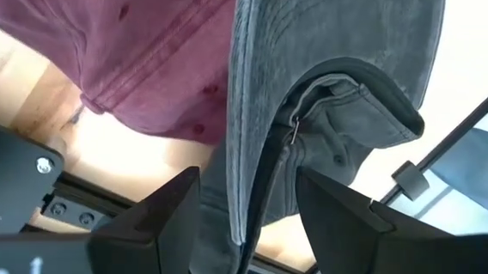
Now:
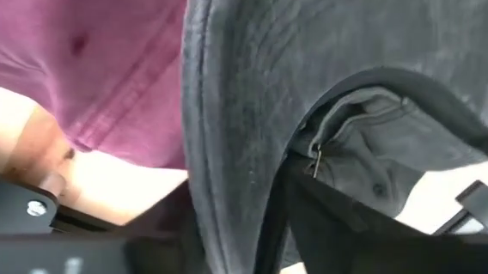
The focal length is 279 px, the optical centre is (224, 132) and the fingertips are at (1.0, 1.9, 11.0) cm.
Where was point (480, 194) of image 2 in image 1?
[409, 172]
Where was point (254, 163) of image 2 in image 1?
[259, 112]
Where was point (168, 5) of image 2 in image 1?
out of view
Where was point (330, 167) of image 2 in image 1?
[302, 140]
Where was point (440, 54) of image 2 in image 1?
[387, 52]
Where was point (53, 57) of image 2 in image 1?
[106, 19]
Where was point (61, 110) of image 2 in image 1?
[92, 69]
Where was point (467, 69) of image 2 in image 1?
[405, 66]
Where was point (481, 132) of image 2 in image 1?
[412, 117]
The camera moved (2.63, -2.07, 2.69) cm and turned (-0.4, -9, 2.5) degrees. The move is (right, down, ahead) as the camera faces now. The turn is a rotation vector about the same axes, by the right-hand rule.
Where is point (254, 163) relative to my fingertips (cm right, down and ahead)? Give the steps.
Match in image 1: (259, 112)
Lens distortion: small
Corrected for the turn = (259, 112) rotated by (0.4, 9, -2.5) degrees = (304, 107)
Shift in y = 107 - 163 = -56 px
Pixels from centre = 107 - 132 = -25 px
Depth = (focal length · move down - pixels from centre · move ahead) / shift = (279 · (-2.07) - (-25) · 2.69) / (-56) = (-577.53 - (-67.25)) / (-56) = -510.28 / (-56) = 9.1 cm
Right of the camera = (x - centre x) · depth / focal length = (254 - 224) · 9.1 / 279 = 1.0 cm
Down from the camera = (y - centre y) · depth / focal length = (163 - 132) · 9.1 / 279 = 1.0 cm
From the fingertips = (right, down, depth) - fingertips = (1.0, 1.0, 9.1) - (1.0, 1.9, 11.0) = (0.0, -0.9, -1.9) cm
Is that point where the fingertips would close? maybe
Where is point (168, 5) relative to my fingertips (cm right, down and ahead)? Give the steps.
Match in image 1: out of view, so can't triangulate
Depth ≈ 9.3 cm
Right of the camera = (x - centre x) · depth / focal length = (168 - 224) · 9.3 / 279 = -1.9 cm
Down from the camera = (y - centre y) · depth / focal length = (5 - 132) · 9.3 / 279 = -4.2 cm
From the fingertips = (right, down, depth) - fingertips = (-1.9, -4.2, 9.3) - (1.0, 1.9, 11.0) = (-2.9, -6.1, -1.7) cm
Is that point where the fingertips would close? no
